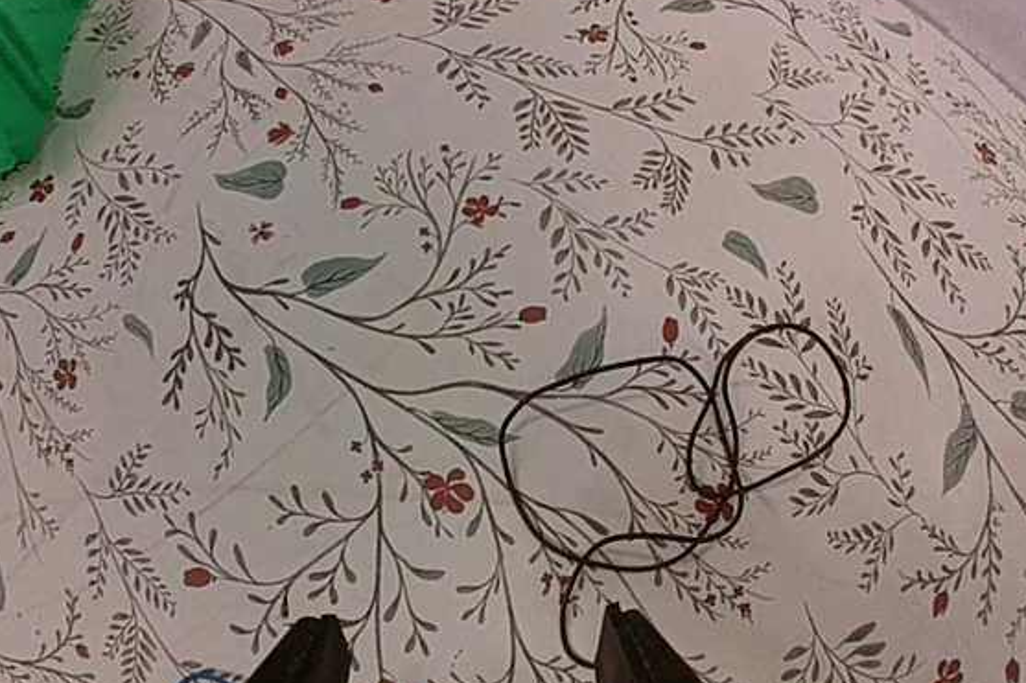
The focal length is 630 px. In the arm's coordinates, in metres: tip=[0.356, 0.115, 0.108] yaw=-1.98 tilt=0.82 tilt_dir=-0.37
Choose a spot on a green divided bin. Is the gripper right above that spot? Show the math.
Green divided bin: pixel (28, 4)
Going straight down, the gripper lands at: (479, 601)
Gap right in the image ≈ -0.225 m
Gap up in the image ≈ 0.262 m
Image right, in the arm's axes = (cos(yaw), sin(yaw)) = (cos(-1.98), sin(-1.98)) = (-0.398, -0.917)
Image up, in the arm's axes = (-sin(yaw), cos(yaw)) = (0.917, -0.398)
Move = gap right * image right + gap up * image up = -0.225 * (-0.398, -0.917) + 0.262 * (0.917, -0.398) = (0.330, 0.102) m
Target = tip + move = (0.356, 0.115) + (0.330, 0.102) = (0.686, 0.217) m
Distance to move = sqrt(0.330^2 + 0.102^2) = 0.345 m
Lined up (within 0.02 m)? 0.345 >= 0.02, so no
